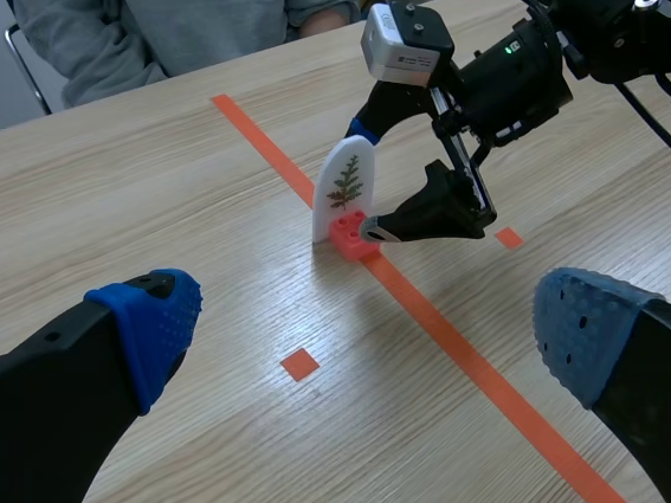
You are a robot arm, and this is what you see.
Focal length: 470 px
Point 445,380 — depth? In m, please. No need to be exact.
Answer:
Roughly 0.31m
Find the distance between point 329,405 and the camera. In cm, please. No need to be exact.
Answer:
Roughly 30cm
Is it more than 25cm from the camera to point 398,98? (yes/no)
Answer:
Yes
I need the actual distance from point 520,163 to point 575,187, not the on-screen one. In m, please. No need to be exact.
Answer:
Roughly 0.06m
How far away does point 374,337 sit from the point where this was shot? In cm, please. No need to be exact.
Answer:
Roughly 33cm
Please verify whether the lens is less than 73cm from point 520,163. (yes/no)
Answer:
Yes
